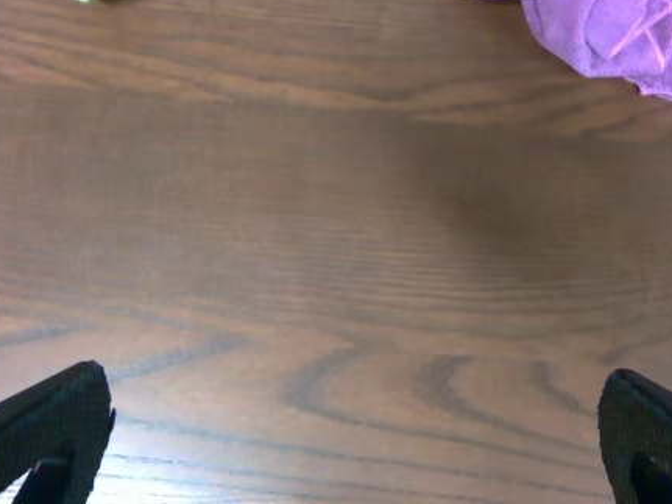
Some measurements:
Seen from the wrist camera, the purple cloth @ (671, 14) is offset from the fingertips by 0.255 m right.
According to the wrist camera, the purple cloth sits relative to the claw's center line at 0.055 m up.
Only counting the approach direction, the purple cloth is forward of the fingertip plane by 0.363 m.
